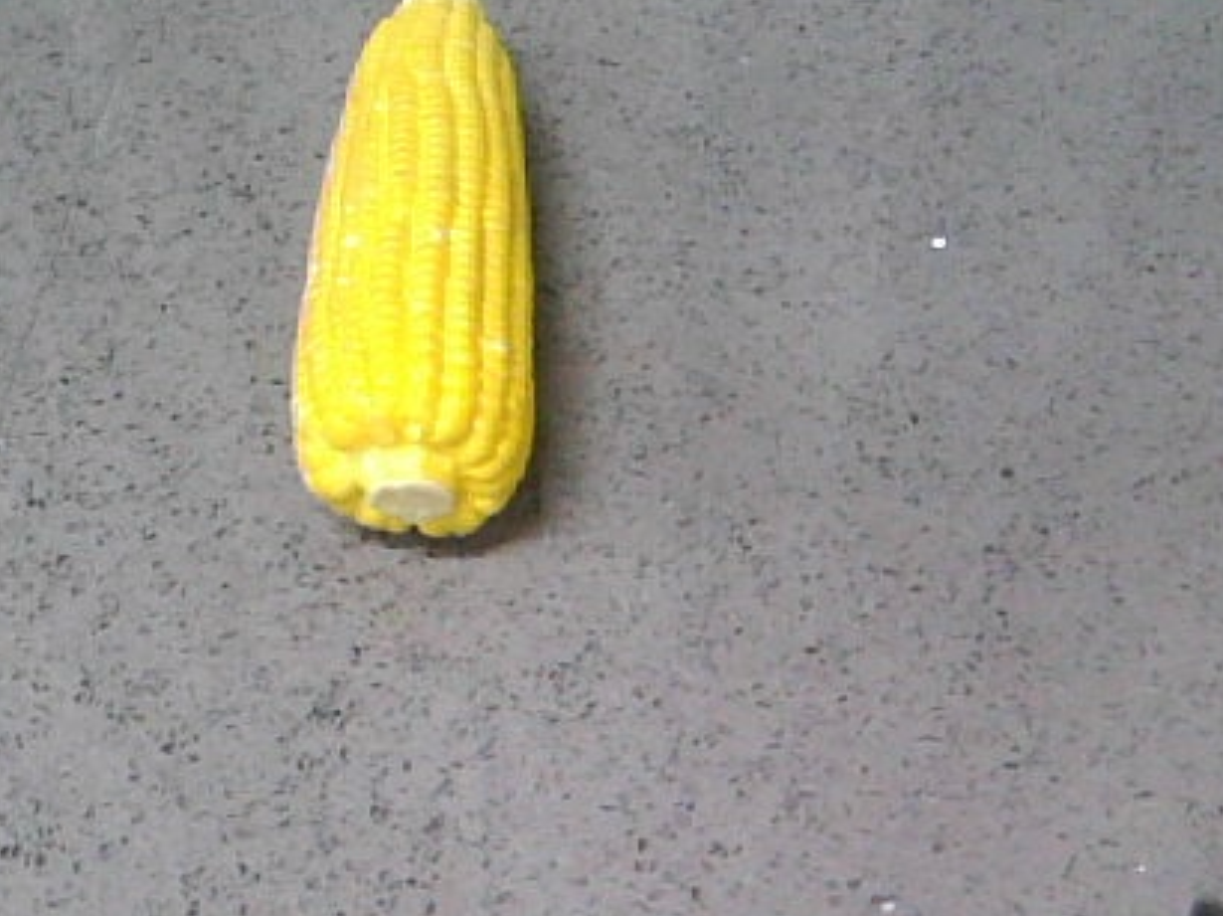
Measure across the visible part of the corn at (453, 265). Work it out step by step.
Real size ≈ 5.0 cm
Opposite edges: (308, 265), (535, 265)
Apparent size = 535 - 308 = 227 px
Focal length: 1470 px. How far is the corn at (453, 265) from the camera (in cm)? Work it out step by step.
Distance from the camera = focal length · real size / apparent size = 1470 · 5.0 / 227 = 32.4 cm
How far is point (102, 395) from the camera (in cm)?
34.9
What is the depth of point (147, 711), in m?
0.304
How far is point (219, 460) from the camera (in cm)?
34.1
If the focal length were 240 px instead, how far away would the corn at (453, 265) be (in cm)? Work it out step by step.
Distance from the camera = focal length · real size / apparent size = 240 · 5.0 / 227 = 5.3 cm
